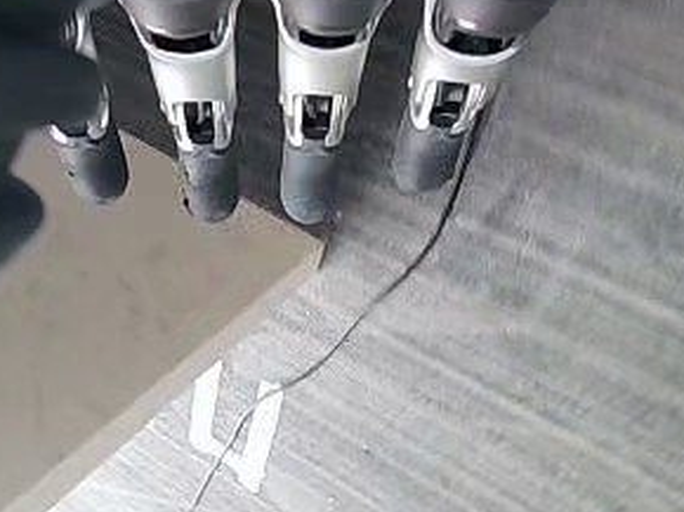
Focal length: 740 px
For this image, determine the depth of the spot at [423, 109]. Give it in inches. approx. 7.5 inches
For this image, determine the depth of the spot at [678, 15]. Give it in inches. approx. 24.9 inches
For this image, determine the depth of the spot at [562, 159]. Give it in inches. approx. 28.5 inches
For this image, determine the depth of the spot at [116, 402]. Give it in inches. approx. 24.6 inches
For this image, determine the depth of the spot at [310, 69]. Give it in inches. approx. 6.9 inches
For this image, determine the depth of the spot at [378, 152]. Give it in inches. approx. 32.1 inches
